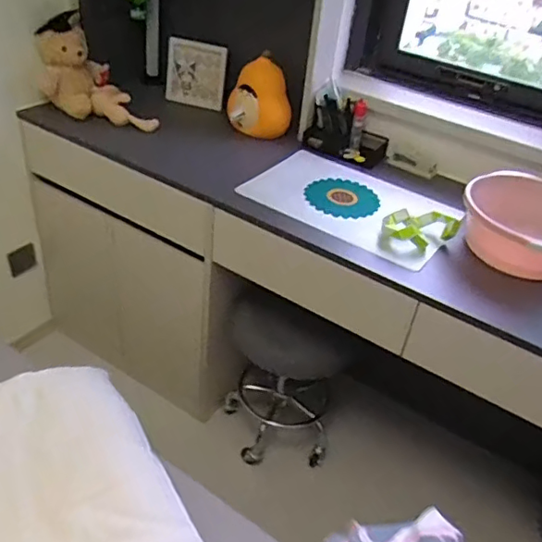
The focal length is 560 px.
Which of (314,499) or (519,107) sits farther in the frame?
(314,499)

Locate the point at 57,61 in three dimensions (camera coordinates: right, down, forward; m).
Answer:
(-0.544, -0.534, 1.437)

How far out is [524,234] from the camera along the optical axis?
1.01 metres

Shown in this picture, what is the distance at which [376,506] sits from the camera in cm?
152.9

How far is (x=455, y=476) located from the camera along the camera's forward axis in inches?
58.89

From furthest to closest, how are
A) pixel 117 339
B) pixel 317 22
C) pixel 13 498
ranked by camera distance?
pixel 117 339 > pixel 317 22 > pixel 13 498

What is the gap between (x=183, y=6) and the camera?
1.51 meters

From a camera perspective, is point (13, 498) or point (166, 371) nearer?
point (13, 498)

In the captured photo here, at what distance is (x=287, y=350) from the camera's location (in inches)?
53.97

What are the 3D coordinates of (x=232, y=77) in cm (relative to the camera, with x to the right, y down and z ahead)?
(-10.6, -53.5, 155.4)

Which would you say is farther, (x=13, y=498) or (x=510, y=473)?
(x=510, y=473)

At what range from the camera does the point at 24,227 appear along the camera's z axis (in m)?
1.66

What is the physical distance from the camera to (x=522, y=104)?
4.561 feet

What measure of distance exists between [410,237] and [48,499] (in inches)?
30.94

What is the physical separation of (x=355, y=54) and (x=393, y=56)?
10.3 centimetres

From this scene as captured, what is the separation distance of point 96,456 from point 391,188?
0.85 meters

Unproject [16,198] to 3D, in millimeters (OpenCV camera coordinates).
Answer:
(-729, -208, 1612)

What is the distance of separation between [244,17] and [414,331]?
3.002 ft

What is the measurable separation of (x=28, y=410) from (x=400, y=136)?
3.441 ft

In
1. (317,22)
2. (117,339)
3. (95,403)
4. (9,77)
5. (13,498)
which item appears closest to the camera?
(13,498)

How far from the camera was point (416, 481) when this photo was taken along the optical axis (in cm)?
151.7

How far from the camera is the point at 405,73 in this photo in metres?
1.49

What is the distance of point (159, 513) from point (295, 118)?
0.99 meters
